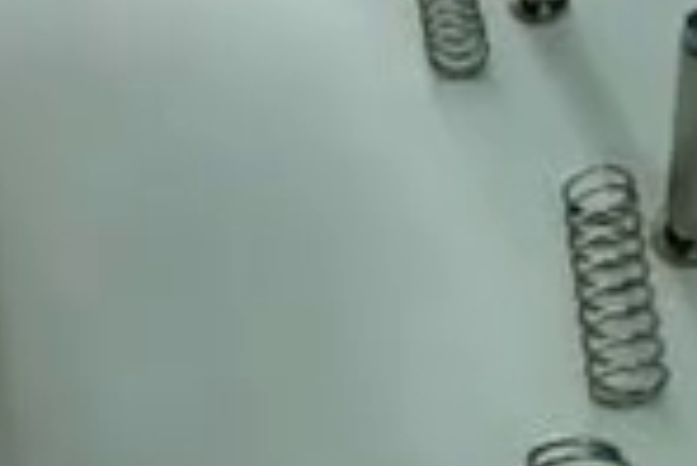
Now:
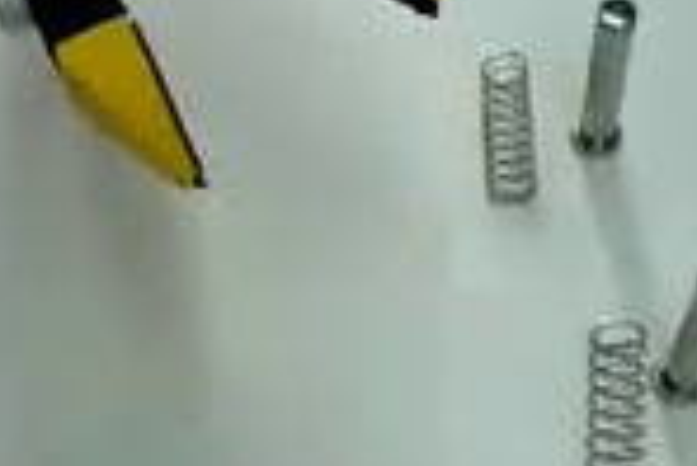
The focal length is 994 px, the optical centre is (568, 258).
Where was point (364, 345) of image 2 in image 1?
[289, 257]
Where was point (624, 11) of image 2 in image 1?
out of view
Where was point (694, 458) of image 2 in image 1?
out of view
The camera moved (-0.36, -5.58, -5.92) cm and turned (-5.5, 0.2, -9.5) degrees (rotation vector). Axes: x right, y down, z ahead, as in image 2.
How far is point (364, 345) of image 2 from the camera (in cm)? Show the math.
Match in image 1: (289, 257)
Lens distortion: too large to triangulate
Estimated depth ≈ 27.5 cm
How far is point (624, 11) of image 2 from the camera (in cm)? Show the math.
Match in image 1: out of view, so can't triangulate
Estimated depth ≈ 27.2 cm
